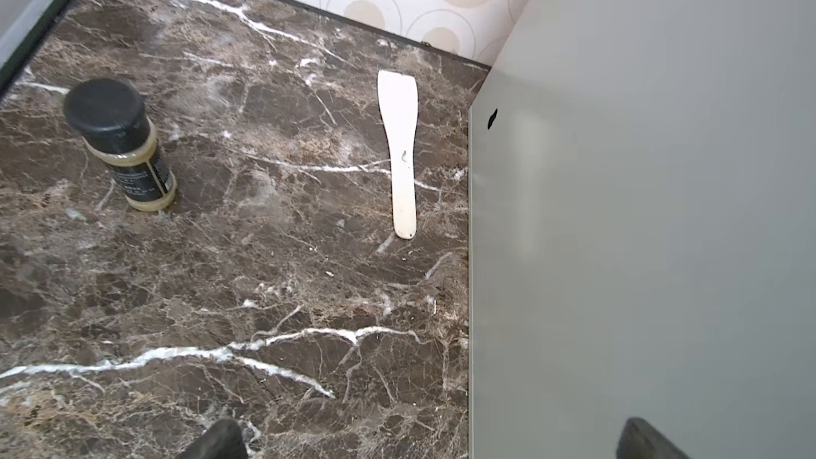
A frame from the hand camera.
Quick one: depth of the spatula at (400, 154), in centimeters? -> 42.3 centimeters.
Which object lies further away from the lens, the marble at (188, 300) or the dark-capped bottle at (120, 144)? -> The marble.
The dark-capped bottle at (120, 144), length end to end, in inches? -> 4.1 inches.
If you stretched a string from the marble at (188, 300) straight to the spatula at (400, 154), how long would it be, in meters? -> 0.241 meters.
